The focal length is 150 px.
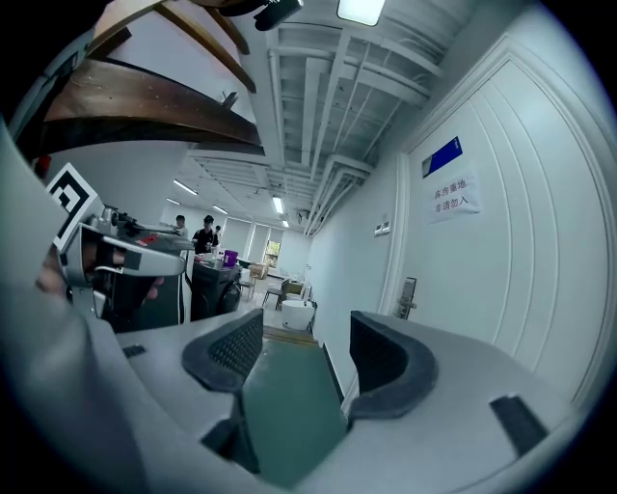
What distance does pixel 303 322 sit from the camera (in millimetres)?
2465

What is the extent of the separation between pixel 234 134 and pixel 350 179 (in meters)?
1.482

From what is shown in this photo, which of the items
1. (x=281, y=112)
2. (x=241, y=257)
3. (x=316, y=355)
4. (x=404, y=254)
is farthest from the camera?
(x=241, y=257)

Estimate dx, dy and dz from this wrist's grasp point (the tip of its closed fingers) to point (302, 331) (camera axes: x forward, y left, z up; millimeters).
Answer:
(2256, 96, -1567)

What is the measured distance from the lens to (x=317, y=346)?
180.9 centimetres

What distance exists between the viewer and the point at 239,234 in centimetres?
419.1

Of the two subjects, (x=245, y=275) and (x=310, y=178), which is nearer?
(x=310, y=178)

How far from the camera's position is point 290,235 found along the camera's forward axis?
4279 millimetres

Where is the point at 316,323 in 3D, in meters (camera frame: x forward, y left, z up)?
(2.241, -0.145, -1.383)

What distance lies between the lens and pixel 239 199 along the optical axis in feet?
11.969

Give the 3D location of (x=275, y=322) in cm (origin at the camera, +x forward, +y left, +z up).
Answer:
(245.4, 60.5, -151.2)

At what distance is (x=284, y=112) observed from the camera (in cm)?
125.9

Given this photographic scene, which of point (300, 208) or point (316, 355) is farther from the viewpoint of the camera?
point (300, 208)

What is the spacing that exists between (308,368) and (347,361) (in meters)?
0.557

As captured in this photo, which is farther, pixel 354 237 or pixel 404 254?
pixel 354 237

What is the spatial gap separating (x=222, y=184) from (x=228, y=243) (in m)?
1.814

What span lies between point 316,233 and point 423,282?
3.591 m

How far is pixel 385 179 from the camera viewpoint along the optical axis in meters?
1.168

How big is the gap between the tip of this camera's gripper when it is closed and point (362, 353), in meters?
0.055

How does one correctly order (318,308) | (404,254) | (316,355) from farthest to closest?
(318,308) > (316,355) > (404,254)

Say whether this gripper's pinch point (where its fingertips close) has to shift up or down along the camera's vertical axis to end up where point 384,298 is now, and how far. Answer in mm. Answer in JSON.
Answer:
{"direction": "down", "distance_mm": 303}

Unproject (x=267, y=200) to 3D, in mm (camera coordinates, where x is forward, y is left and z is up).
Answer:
(3445, 995, 1003)

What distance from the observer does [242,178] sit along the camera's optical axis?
9.157ft

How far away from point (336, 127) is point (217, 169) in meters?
2.513

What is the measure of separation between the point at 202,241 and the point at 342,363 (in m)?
2.958

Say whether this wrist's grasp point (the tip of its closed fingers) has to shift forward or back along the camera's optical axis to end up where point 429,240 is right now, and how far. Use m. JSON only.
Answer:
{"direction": "forward", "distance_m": 0.486}

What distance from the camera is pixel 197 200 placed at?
363.9 cm
